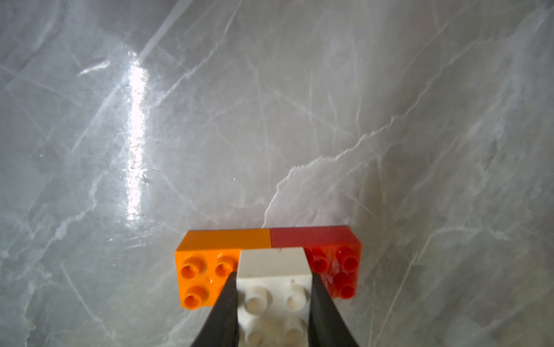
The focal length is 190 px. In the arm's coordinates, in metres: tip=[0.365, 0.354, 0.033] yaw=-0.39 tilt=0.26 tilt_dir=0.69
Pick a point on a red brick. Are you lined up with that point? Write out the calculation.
Red brick: at (336, 264)
Where the gripper would land: (276, 283)
Offset right in the image ≈ 0.033 m
Offset up in the image ≈ 0.003 m
Image right, in the arm's axes = (cos(yaw), sin(yaw)) = (cos(-0.39), sin(-0.39)) = (0.925, -0.380)
Image up, in the arm's axes = (-sin(yaw), cos(yaw)) = (0.380, 0.925)
Move = offset right × image right + offset up × image up = 0.033 × (0.925, -0.380) + 0.003 × (0.380, 0.925) = (0.032, -0.010) m
New position = tip + move = (0.365, 0.354) + (0.032, -0.010) = (0.397, 0.344) m
Length of the move = √(0.032² + (-0.010)²) = 0.034 m
Lined up (within 0.02 m)? 0.034 ≥ 0.02, so no
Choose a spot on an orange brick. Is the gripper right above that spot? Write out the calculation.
Orange brick: at (207, 270)
Where the gripper would land: (276, 283)
Offset right in the image ≈ -0.034 m
Offset up in the image ≈ 0.004 m
Image right, in the arm's axes = (cos(yaw), sin(yaw)) = (cos(-0.39), sin(-0.39)) = (0.925, -0.380)
Image up, in the arm's axes = (-sin(yaw), cos(yaw)) = (0.380, 0.925)
Move = offset right × image right + offset up × image up = -0.034 × (0.925, -0.380) + 0.004 × (0.380, 0.925) = (-0.030, 0.017) m
New position = tip + move = (0.365, 0.354) + (-0.030, 0.017) = (0.335, 0.371) m
Length of the move = √((-0.030)² + 0.017²) = 0.034 m
Lined up (within 0.02 m)? 0.034 ≥ 0.02, so no
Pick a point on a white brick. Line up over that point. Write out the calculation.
White brick: at (274, 261)
Where the gripper would land: (276, 283)
Offset right in the image ≈ -0.001 m
Offset up in the image ≈ 0.014 m
Image right, in the arm's axes = (cos(yaw), sin(yaw)) = (cos(-0.39), sin(-0.39)) = (0.925, -0.380)
Image up, in the arm's axes = (-sin(yaw), cos(yaw)) = (0.380, 0.925)
Move = offset right × image right + offset up × image up = -0.001 × (0.925, -0.380) + 0.014 × (0.380, 0.925) = (0.004, 0.013) m
New position = tip + move = (0.365, 0.354) + (0.004, 0.013) = (0.369, 0.367) m
Length of the move = √(0.004² + 0.013²) = 0.014 m
Lined up to begin with (within 0.02 m)? 0.014 < 0.02, so yes
